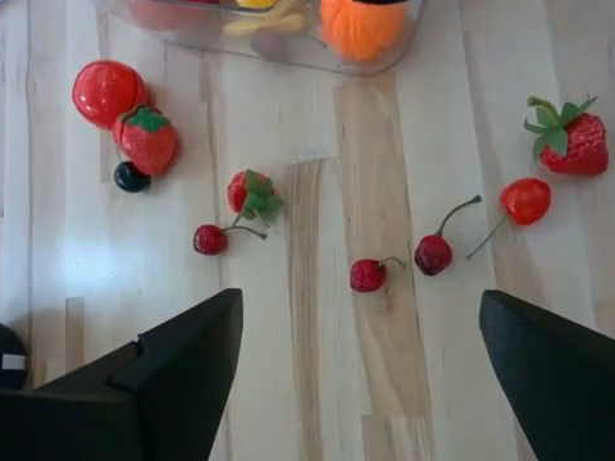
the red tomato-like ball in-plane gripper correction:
Left: 0.177 m, then up: 0.050 m.
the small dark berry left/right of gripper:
Left.
